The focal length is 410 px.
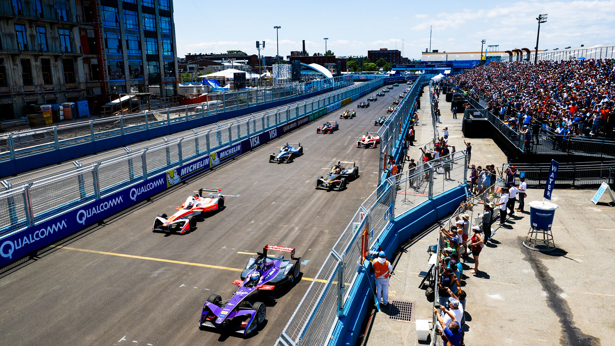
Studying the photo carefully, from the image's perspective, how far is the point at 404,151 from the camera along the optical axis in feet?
88.8

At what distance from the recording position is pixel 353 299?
30.2 feet

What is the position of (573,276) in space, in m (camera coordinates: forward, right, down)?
(12.14, 7.80, 3.05)

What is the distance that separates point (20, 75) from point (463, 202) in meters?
41.9

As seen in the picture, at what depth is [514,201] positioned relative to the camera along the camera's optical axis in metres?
17.3

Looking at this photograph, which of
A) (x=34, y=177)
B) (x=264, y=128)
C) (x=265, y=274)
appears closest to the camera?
(x=265, y=274)

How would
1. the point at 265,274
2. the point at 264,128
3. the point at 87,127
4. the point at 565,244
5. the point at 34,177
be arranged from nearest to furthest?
the point at 265,274
the point at 565,244
the point at 34,177
the point at 87,127
the point at 264,128

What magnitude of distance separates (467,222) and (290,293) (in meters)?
6.17

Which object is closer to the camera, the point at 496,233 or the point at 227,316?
the point at 227,316

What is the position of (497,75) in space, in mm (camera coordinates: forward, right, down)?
(73188, 33561, -17137)

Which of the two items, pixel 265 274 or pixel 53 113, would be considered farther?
pixel 53 113

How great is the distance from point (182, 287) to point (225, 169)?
13.4m

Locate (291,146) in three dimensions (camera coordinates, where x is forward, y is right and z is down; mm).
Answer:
(29609, -1139, -1881)

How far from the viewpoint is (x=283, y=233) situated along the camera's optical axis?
14516mm

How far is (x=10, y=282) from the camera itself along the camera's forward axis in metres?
11.4

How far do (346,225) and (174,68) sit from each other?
54.4 metres

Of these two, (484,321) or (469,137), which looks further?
(469,137)

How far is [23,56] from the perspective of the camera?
3975 centimetres

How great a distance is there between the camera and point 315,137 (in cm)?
3469

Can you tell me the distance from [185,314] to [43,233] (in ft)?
23.0

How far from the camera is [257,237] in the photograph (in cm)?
1420

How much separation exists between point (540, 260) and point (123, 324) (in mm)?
12288

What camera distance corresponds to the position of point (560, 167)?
22094 millimetres
